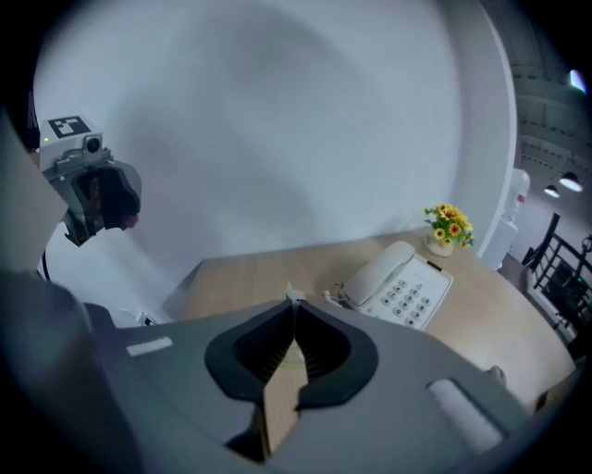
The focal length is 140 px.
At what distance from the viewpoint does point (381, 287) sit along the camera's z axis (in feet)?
0.773

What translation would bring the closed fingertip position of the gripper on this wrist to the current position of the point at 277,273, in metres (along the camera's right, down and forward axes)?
(-0.041, 0.050, 0.241)

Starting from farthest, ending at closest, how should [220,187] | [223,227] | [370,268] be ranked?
[223,227]
[220,187]
[370,268]

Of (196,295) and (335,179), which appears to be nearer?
(196,295)

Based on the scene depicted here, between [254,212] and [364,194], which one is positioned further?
[364,194]

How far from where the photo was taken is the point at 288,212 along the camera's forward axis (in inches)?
15.06

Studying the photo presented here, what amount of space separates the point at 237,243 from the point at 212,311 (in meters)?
0.201

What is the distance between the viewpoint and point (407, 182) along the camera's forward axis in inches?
16.39

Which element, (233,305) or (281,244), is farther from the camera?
(281,244)

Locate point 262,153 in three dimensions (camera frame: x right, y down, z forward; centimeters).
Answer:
(-8.1, -18.9, 29.8)

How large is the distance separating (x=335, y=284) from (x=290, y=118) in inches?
15.77

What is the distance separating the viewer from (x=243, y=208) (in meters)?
0.351

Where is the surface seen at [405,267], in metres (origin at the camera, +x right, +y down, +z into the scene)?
(0.238, 0.074, 0.255)

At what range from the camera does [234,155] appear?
0.286 m

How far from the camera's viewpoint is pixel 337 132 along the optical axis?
0.304 meters

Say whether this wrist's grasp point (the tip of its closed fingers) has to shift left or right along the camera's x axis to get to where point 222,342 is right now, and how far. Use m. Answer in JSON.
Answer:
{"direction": "left", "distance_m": 0.024}

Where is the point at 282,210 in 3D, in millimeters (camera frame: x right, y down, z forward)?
(-39, -62, 377)

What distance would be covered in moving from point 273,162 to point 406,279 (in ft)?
1.290

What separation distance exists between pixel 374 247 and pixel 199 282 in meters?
0.529

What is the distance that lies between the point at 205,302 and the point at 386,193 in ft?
1.982

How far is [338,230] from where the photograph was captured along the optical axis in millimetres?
447

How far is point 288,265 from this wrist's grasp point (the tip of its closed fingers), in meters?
0.270

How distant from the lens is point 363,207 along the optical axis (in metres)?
0.427

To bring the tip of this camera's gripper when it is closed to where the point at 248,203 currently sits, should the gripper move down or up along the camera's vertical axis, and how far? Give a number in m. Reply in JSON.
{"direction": "up", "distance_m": 0.131}

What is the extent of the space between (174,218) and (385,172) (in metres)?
0.646

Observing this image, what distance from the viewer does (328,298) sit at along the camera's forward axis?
25.5cm

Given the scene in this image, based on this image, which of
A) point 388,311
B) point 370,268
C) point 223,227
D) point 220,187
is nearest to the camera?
point 388,311
